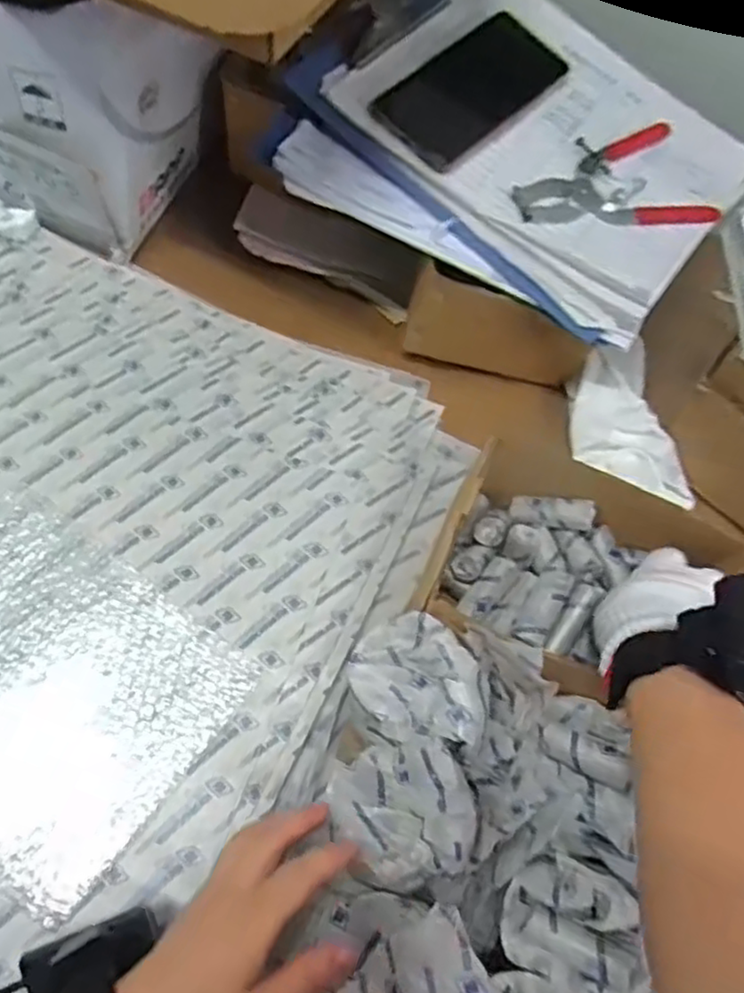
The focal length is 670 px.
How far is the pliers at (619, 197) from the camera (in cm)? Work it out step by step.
Edge pixels: (515, 208), (721, 208)
True size parallel to the image plane: about 15.8 cm
Apparent size = 721 - 515 = 206 px
Depth = focal length * true size / apparent size = 670 * 15.8 / 206 = 51.4 cm
